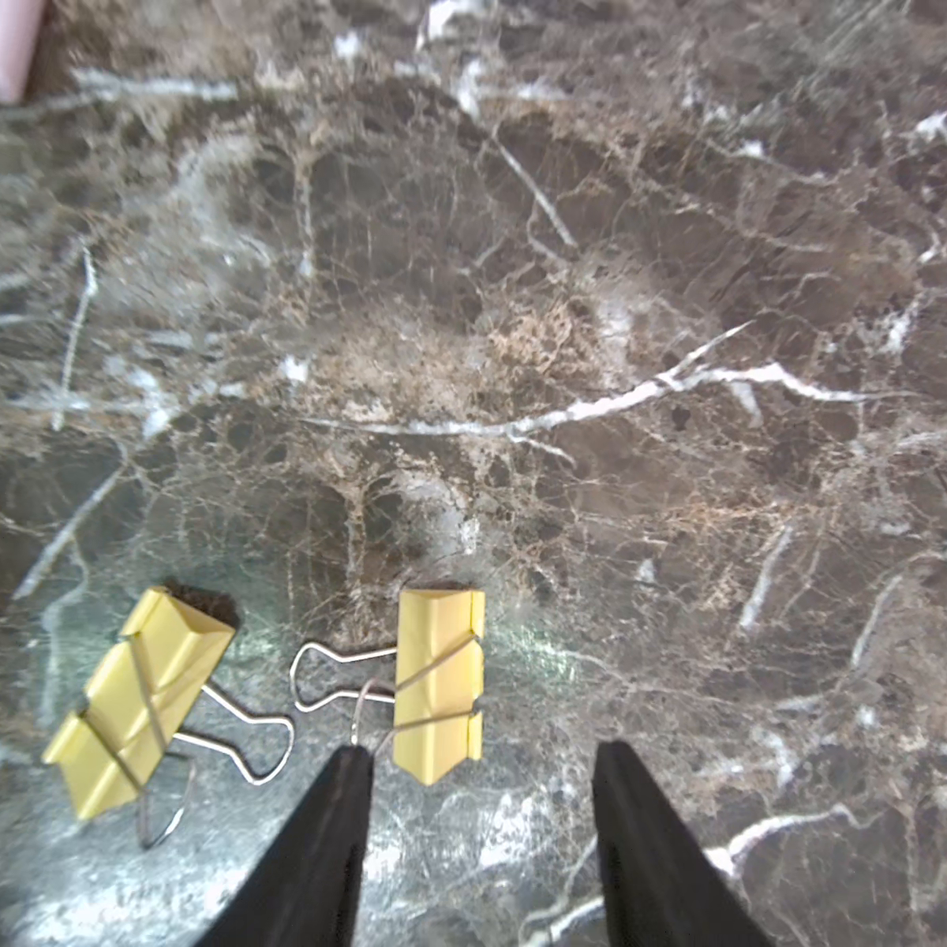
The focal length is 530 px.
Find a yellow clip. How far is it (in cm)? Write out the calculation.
Location: (442, 619)
Opposite edges: (395, 686), (482, 688)
Size in the image = sqrt((482 - 395)**2 + (688 - 686)**2) = 87 px
Physical size ~ 2.8 cm
Distance from the camera = focal length * physical size / size in the image = 530 * 2.8 / 87 = 17.1 cm
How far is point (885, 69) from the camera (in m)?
0.233
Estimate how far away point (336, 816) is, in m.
0.075
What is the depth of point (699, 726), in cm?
19.7
